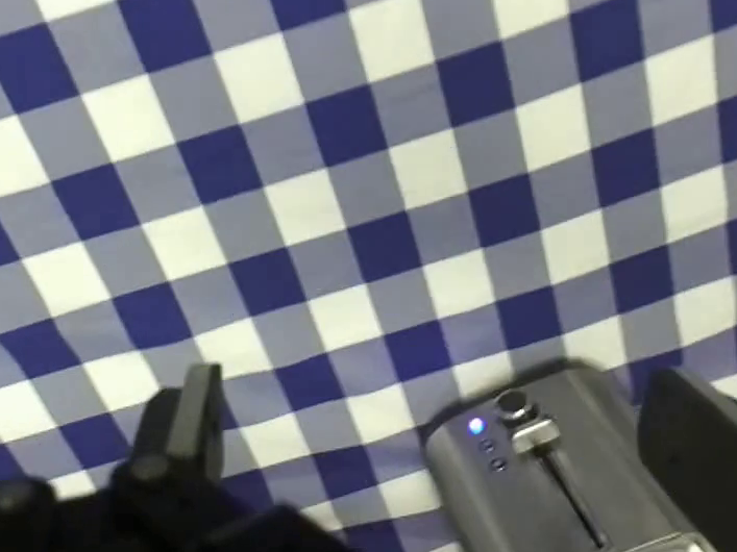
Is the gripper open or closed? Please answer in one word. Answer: Open
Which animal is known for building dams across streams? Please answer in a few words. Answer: The beaver
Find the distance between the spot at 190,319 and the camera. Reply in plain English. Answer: The range from the camera to the spot at 190,319 is 507 millimeters.
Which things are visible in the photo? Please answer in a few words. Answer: Toaster, checkered cloth, gripper fingers
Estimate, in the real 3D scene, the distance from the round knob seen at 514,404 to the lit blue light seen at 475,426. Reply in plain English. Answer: Measured point to point, the round knob seen at 514,404 and the lit blue light seen at 475,426 are 32 millimeters apart.
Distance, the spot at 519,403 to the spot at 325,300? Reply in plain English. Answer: Straight-line distance, the spot at 519,403 to the spot at 325,300: 147 millimeters.
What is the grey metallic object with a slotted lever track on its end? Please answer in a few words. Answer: A toaster
